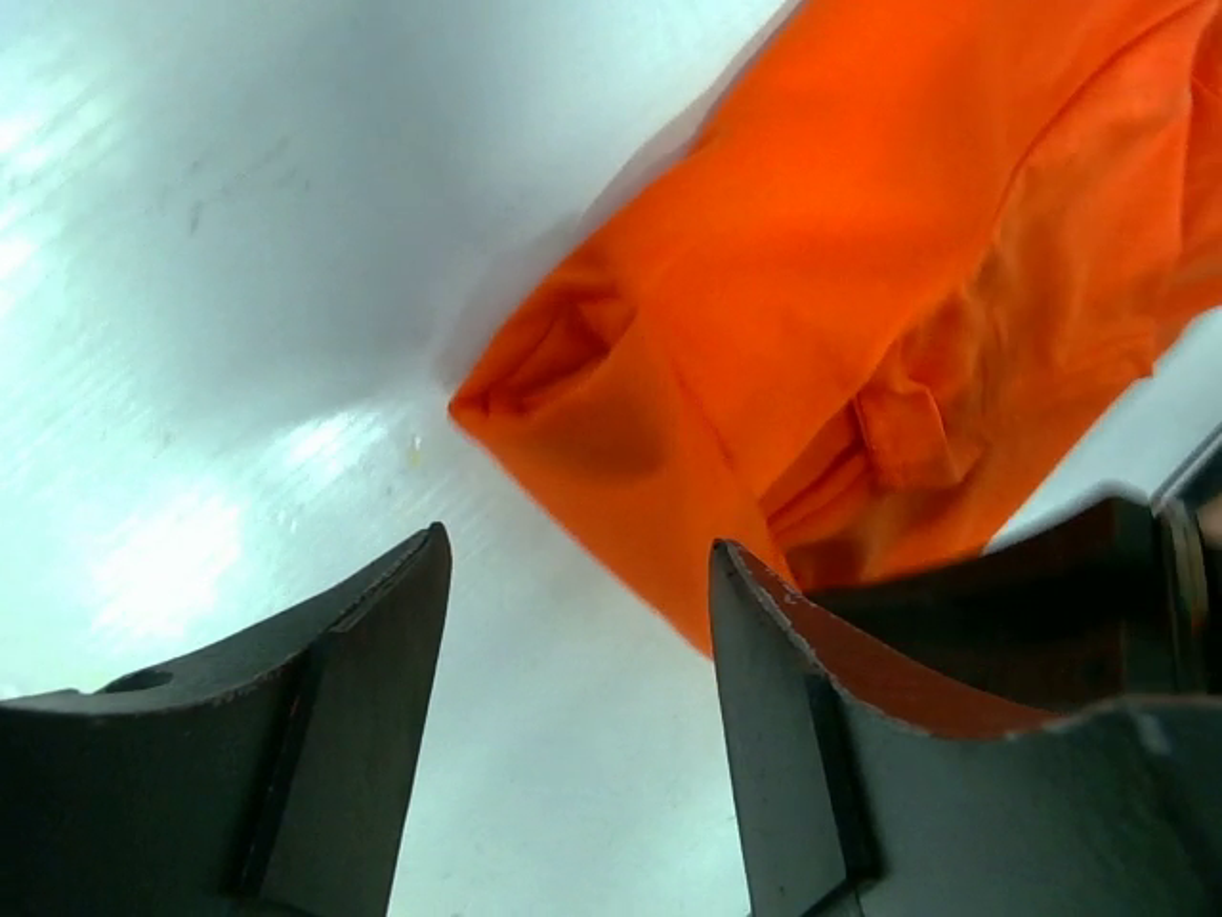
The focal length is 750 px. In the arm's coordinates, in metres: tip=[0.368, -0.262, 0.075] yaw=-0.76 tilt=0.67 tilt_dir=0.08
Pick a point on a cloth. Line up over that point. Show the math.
Cloth: pixel (927, 239)
Spot straight below the gripper: (490, 458)
Offset right in the image ~ 0.134 m
Offset up in the image ~ 0.050 m
Image right, in the arm's axes = (cos(yaw), sin(yaw)) = (cos(-0.76), sin(-0.76)) = (0.725, -0.689)
Image up, in the arm's axes = (-sin(yaw), cos(yaw)) = (0.689, 0.725)
Move = offset right * image right + offset up * image up = 0.134 * (0.725, -0.689) + 0.050 * (0.689, 0.725) = (0.132, -0.056) m
New position = tip + move = (0.368, -0.262) + (0.132, -0.056) = (0.500, -0.318) m
Length of the move = sqrt(0.132**2 + (-0.056)**2) = 0.143 m
Lined up to begin with (within 0.02 m)? 0.143 >= 0.02, so no
